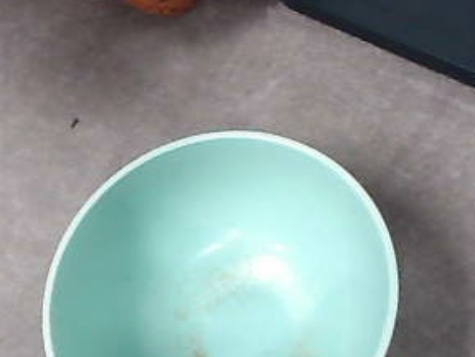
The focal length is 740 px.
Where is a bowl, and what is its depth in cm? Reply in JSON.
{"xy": [221, 293], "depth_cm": 30.2}
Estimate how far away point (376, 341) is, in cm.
24.1
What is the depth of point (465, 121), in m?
0.292
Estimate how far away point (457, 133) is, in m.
0.291
